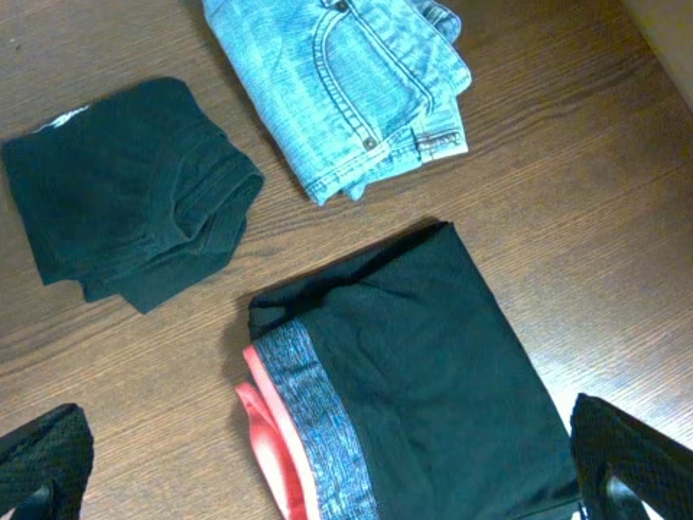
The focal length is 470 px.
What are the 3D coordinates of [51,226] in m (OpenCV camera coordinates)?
(-0.208, -0.024, 0.314)

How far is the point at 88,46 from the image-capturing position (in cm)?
37.3

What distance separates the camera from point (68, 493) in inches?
3.21

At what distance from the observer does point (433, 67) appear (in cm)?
34.6

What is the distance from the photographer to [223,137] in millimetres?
351

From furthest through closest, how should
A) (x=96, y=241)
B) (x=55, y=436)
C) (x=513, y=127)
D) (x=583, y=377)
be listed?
1. (x=513, y=127)
2. (x=583, y=377)
3. (x=96, y=241)
4. (x=55, y=436)

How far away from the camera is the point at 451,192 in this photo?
0.386 m

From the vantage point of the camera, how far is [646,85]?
0.423 m

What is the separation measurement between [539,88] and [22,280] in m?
0.447

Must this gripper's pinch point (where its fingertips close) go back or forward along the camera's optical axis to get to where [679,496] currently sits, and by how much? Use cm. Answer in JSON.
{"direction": "back", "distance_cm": 2.8}

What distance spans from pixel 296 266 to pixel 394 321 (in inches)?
3.36

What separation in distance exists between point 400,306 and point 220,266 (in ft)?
0.451

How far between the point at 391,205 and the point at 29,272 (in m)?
0.285

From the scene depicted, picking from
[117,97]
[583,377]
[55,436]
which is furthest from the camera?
[583,377]

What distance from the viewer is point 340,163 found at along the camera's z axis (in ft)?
1.124

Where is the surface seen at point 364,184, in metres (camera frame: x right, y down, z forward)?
(0.013, -0.057, 0.354)

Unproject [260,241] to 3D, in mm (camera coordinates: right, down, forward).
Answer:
(-67, -14, 362)

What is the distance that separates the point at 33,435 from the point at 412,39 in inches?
13.87

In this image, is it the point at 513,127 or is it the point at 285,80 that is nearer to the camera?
the point at 285,80

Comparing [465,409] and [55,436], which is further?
[465,409]

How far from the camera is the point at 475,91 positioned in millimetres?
404

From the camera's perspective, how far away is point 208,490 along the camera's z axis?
1.074ft

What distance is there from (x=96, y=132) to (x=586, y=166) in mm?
391

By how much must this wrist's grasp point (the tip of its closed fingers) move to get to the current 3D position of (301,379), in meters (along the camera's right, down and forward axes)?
(-0.023, 0.044, 0.213)

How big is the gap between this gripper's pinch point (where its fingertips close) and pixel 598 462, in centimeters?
5.1

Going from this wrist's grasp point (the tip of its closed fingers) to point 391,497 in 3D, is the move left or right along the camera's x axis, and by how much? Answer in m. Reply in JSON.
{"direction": "right", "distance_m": 0.036}
